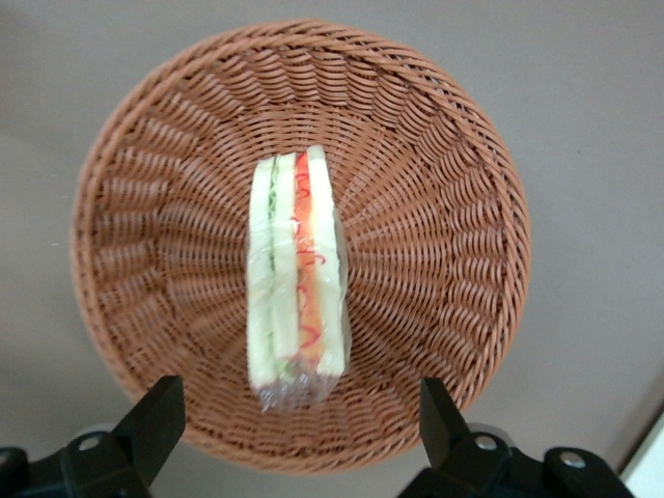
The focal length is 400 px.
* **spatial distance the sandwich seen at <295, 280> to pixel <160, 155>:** 14 centimetres
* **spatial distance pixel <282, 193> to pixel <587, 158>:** 23 centimetres
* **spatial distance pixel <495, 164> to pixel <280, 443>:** 24 centimetres
